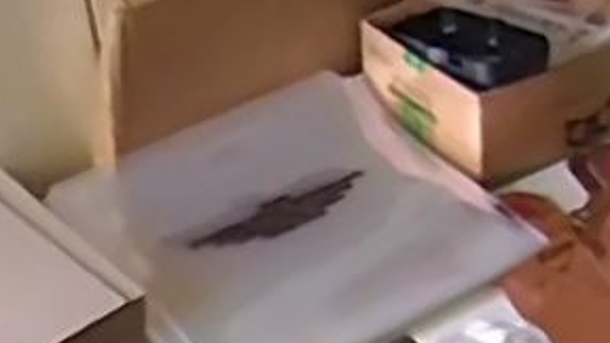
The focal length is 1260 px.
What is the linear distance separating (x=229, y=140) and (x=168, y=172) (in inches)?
1.63

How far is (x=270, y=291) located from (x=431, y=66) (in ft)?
0.545

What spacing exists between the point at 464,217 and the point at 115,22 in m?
0.227

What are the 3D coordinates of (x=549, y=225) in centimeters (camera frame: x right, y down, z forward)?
(14.3, 3.2, 73.5)

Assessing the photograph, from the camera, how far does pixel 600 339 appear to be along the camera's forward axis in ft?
2.144

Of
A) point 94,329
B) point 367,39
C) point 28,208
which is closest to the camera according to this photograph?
point 94,329

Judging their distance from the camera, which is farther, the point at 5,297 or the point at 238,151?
the point at 238,151

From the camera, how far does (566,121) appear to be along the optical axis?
77.5cm

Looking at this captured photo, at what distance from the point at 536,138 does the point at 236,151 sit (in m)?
0.183

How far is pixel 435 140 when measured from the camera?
77.7cm

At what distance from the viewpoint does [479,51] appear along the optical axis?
78.0cm

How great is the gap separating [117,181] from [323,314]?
0.151m

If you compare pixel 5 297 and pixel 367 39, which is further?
pixel 367 39

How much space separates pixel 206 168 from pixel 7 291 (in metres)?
0.142

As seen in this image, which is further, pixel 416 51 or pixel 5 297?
pixel 416 51

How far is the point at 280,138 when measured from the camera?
0.749 metres

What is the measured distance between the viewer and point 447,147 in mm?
769

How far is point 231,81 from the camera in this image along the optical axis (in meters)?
0.816

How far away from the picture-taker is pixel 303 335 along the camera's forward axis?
2.316 feet

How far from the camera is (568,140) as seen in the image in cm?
78.5

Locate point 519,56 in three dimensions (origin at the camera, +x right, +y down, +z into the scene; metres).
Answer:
(0.125, -0.067, 0.736)

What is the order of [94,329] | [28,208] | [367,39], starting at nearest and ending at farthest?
[94,329] → [28,208] → [367,39]

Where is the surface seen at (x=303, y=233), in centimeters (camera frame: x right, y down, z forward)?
(-0.1, 3.7, 73.4)
